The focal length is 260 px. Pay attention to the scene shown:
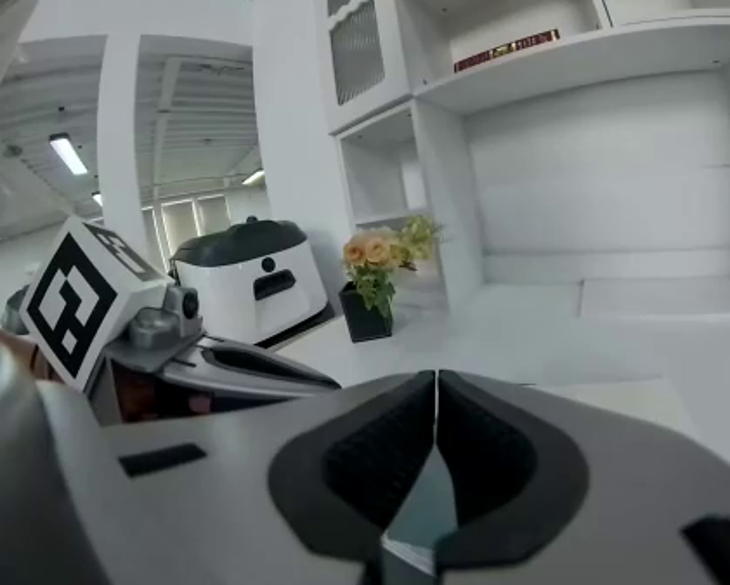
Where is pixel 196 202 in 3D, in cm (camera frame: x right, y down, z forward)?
(-332.3, -157.5, 474.2)

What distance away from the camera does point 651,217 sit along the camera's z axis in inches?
14.08

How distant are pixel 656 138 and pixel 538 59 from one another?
357 mm

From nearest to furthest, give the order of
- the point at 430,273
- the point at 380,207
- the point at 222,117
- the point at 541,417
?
the point at 541,417
the point at 380,207
the point at 430,273
the point at 222,117

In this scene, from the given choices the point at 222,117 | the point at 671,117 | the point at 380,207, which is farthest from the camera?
the point at 222,117

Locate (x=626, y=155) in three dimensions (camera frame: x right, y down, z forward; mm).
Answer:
(582, -298, 349)

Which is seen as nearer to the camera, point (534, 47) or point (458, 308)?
point (534, 47)

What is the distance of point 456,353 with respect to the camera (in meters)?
0.455

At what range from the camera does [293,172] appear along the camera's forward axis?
4.426 ft

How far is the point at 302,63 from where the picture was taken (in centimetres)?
103.1

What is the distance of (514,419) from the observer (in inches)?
2.50

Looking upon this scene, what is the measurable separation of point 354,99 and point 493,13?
473 millimetres

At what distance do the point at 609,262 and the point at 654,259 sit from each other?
4.53 inches

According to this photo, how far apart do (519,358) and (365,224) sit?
1.714 feet

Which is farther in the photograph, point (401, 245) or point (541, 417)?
point (401, 245)

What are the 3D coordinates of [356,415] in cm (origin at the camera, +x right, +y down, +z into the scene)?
(-0.4, 3.7, 7.9)

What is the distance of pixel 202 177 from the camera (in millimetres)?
4635

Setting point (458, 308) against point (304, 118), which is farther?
point (304, 118)

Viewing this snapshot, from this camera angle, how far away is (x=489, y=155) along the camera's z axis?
60.0 cm

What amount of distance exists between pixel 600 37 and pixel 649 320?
507 millimetres

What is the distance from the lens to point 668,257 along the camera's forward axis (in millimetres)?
348

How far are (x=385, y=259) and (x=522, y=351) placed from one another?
27.8 cm

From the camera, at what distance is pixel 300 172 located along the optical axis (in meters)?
1.296
